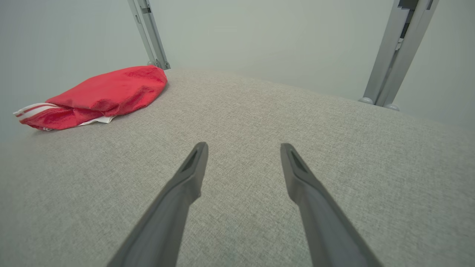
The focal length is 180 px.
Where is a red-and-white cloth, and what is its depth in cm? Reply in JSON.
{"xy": [121, 91], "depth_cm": 29.6}
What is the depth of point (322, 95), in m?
0.31
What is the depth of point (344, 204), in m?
0.14
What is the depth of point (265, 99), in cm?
29.7
